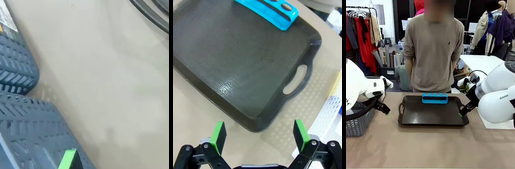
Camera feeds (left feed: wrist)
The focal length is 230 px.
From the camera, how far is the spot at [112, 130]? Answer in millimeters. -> 252 mm
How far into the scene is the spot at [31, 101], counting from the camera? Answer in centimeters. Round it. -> 23 cm
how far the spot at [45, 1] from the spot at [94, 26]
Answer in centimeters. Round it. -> 9 cm
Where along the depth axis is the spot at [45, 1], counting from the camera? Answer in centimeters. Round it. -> 31 cm
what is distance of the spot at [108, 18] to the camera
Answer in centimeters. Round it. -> 27 cm
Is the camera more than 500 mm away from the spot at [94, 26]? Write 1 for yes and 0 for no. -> 0
